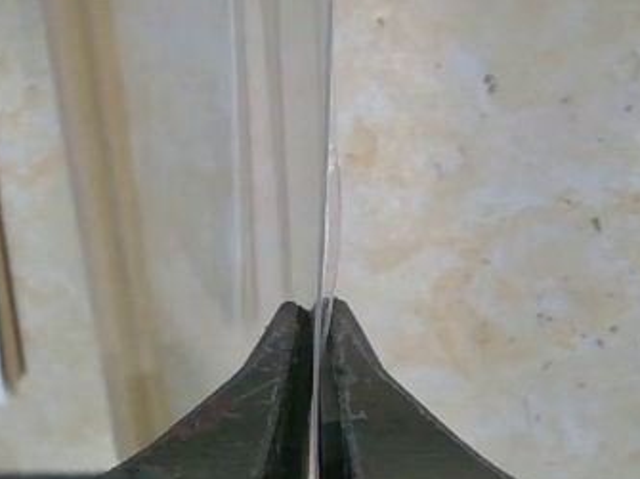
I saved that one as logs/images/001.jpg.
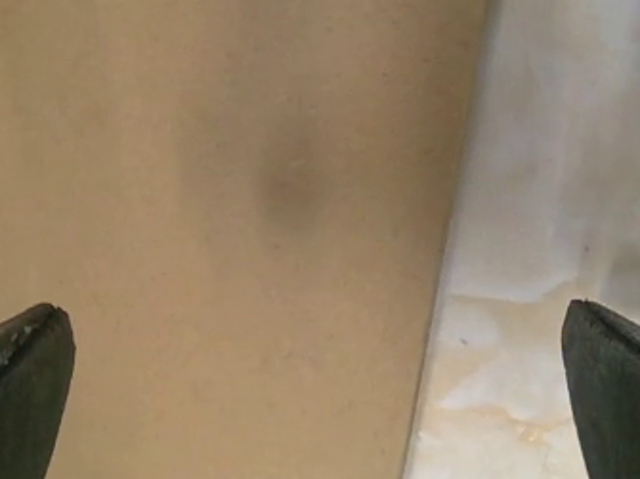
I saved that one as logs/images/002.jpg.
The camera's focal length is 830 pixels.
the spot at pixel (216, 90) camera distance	170 mm
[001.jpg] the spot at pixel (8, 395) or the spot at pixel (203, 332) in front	The spot at pixel (203, 332)
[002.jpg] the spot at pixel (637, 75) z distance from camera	134 mm
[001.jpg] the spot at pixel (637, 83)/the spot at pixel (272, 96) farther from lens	The spot at pixel (272, 96)
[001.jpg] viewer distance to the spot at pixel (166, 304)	402 mm
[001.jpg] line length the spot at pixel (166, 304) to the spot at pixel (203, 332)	24 mm
